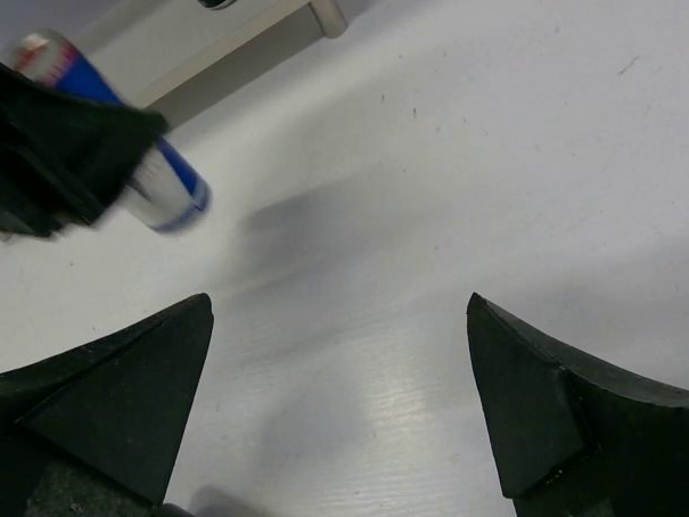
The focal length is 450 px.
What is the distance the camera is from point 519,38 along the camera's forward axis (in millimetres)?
346

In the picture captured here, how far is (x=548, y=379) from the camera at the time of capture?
3.35 inches

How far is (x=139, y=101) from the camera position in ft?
1.399

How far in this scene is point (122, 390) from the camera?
0.096 metres

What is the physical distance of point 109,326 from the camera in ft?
1.337

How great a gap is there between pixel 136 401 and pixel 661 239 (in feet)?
0.898

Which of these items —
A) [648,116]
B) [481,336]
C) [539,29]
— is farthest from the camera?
[539,29]

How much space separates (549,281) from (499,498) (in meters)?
0.124

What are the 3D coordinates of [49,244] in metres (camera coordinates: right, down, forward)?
(-0.329, -0.016, 0.501)

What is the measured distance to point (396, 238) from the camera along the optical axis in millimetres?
320

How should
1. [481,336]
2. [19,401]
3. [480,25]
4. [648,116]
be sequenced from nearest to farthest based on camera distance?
1. [19,401]
2. [481,336]
3. [648,116]
4. [480,25]

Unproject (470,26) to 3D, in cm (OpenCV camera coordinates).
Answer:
(10.7, -19.6, 37.2)

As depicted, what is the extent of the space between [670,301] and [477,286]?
102 mm

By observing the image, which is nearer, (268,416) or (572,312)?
(572,312)

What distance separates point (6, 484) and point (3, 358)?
49.0cm

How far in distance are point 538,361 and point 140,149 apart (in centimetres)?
23.8

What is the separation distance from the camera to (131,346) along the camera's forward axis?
3.95 inches

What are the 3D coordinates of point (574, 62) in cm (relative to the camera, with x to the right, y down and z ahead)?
(16.7, -14.2, 31.7)

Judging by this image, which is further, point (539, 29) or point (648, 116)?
point (539, 29)

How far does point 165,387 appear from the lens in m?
0.117

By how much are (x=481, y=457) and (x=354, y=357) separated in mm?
97

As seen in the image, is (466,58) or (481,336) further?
(466,58)

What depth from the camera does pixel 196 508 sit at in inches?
11.89
